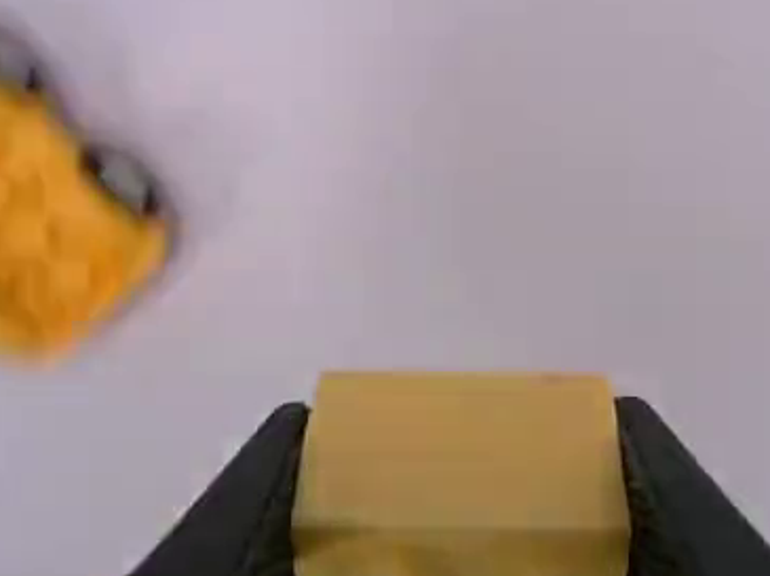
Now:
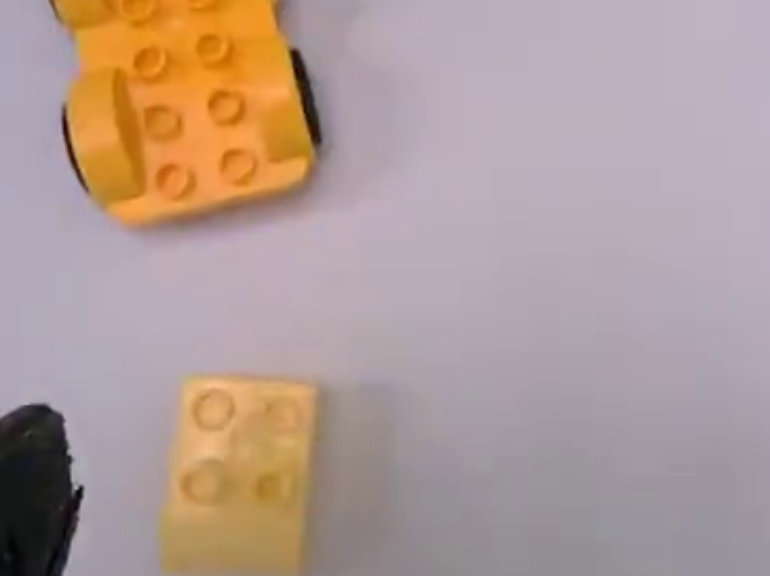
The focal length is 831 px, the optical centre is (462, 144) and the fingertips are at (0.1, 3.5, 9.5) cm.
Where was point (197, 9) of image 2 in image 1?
out of view
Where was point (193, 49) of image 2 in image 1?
[6, 199]
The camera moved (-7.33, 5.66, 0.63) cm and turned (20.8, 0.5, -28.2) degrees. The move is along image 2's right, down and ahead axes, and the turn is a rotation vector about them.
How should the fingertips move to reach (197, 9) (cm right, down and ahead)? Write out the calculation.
Same point in image 1: out of view, so can't triangulate
Depth ~ 21.7 cm
Right of the camera = (x - centre x) * depth / focal length = (197 - 462) * 21.7 / 831 = -6.9 cm
Down from the camera = (y - centre y) * depth / focal length = (9 - 144) * 21.7 / 831 = -3.5 cm
From the fingertips = (right, down, depth) - fingertips = (-6.9, -3.5, 21.7) - (0.1, 3.5, 9.5) = (-7.0, -7.0, 12.2) cm
Is that point where the fingertips would close? no
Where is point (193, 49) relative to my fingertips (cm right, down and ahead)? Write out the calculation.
Same point in image 1: (6, 199)
Lens distortion: small
With the camera's turn undone = (6, 199) rotated by (-20.8, -0.5, 28.2) degrees = (-68, 264)
Shift in x = -68 - 193 = -261 px
Pixels from centre = -68 - 462 = -530 px
Depth = (focal length * move right - pixels from centre * move ahead) / shift = (831 * (-7.33) - (-530) * 0.63) / (-261) = (-6091.23 - (-333.9)) / (-261) = -5757.33 / (-261) = 22.1 cm
Right of the camera = (x - centre x) * depth / focal length = (193 - 462) * 22.1 / 831 = -7.2 cm
Down from the camera = (y - centre y) * depth / focal length = (49 - 144) * 22.1 / 831 = -2.5 cm
From the fingertips = (right, down, depth) - fingertips = (-7.2, -2.5, 22.1) - (0.1, 3.5, 9.5) = (-7.3, -6.0, 12.6) cm
Is that point where the fingertips would close? no
